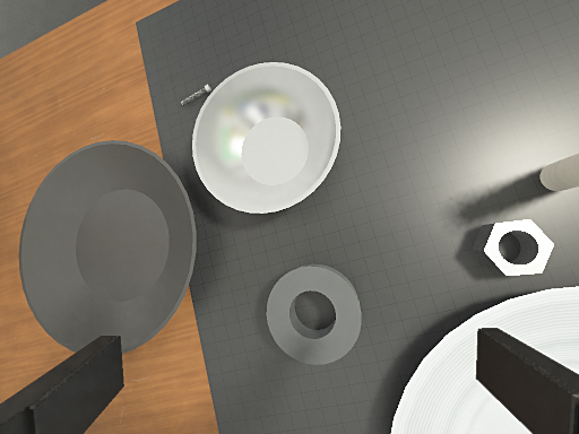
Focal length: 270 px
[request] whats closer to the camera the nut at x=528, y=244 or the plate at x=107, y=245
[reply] nut
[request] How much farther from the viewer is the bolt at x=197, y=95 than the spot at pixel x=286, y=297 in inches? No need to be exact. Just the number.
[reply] 2
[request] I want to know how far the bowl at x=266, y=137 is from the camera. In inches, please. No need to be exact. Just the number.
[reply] 9
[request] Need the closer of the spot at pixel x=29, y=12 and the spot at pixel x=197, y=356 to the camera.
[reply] spot at pixel x=197, y=356
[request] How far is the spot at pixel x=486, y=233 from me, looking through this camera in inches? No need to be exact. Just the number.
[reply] 7
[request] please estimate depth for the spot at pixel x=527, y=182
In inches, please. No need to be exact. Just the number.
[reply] 7
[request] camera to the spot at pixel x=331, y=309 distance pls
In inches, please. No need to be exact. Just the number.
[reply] 8
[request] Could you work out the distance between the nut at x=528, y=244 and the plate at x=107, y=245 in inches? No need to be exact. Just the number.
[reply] 13
